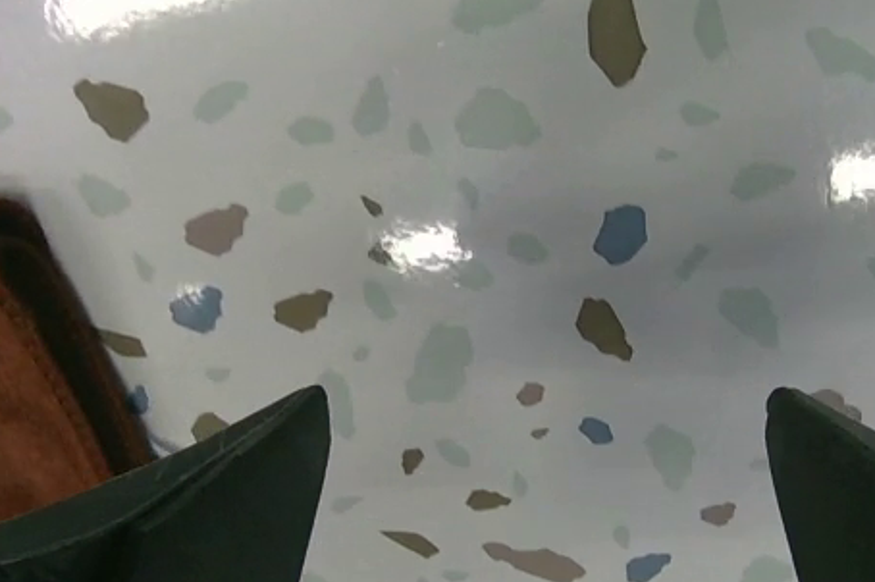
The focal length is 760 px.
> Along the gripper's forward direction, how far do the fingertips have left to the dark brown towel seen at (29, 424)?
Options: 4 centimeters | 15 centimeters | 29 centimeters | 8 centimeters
4 centimeters
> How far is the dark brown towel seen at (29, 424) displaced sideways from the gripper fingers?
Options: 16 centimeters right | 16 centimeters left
16 centimeters left
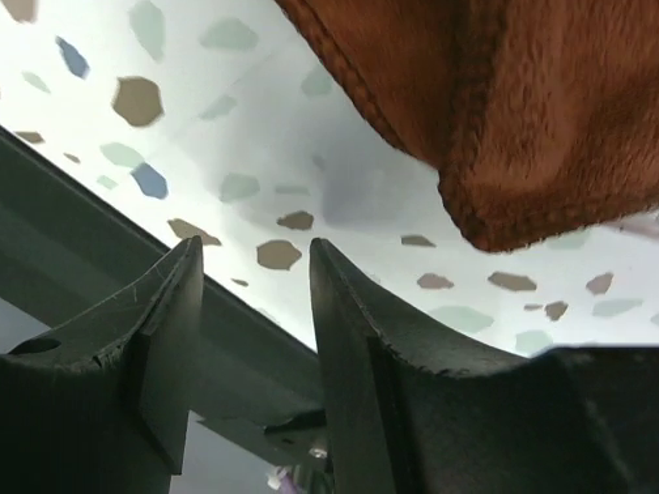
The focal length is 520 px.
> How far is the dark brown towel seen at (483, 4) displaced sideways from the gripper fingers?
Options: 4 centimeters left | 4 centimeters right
4 centimeters right
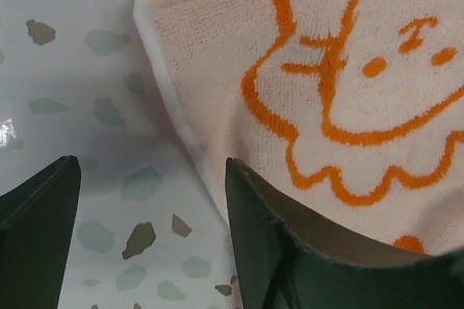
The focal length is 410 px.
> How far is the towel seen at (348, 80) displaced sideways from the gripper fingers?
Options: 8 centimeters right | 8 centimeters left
8 centimeters right
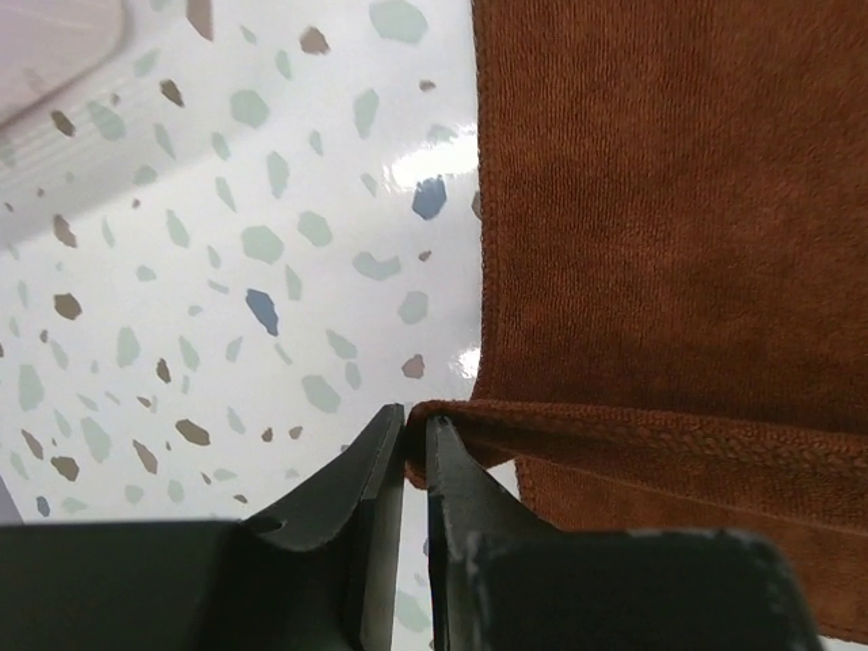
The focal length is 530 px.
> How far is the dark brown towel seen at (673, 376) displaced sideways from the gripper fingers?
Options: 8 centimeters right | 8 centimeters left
8 centimeters right
